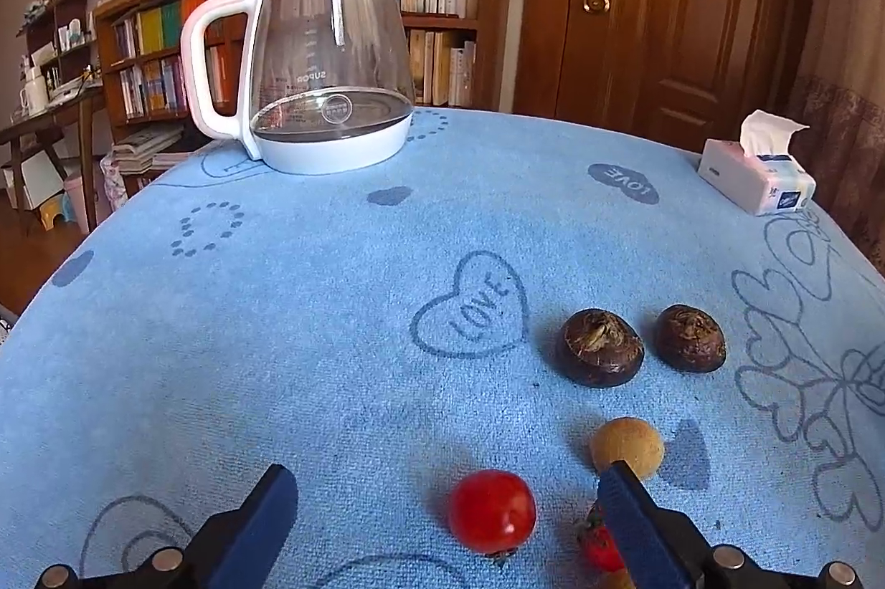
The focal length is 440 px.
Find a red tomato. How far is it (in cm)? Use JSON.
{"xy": [492, 511], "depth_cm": 13.0}
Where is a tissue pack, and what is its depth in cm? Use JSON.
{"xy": [757, 180], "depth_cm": 33.3}
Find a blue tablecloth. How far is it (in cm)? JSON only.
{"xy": [323, 342], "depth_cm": 20.3}
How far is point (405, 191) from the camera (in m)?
0.31
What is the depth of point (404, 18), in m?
0.90
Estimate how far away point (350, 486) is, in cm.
15.5
